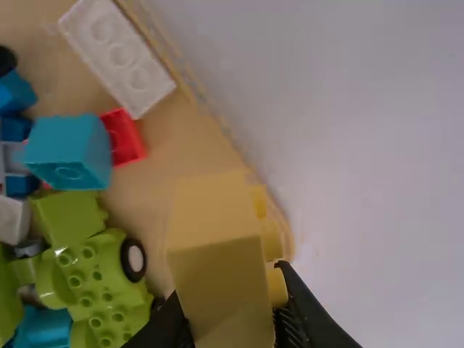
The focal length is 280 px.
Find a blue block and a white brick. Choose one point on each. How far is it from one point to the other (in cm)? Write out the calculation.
Blue block: pixel (69, 152), depth ≈ 13.7 cm
White brick: pixel (119, 59), depth ≈ 15.5 cm
Offset across the image ≈ 5.6 cm
Depth offset = 15.5 - 13.7 = 1.8 cm
Total distance = sqrt(offset across the image^2 + depth offset^2) = sqrt(5.6^2 + 1.8^2) = 5.9 cm
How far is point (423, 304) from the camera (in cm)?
20.3
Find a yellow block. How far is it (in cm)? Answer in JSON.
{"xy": [221, 272], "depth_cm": 5.5}
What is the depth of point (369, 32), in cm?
16.3
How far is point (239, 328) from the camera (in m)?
0.061
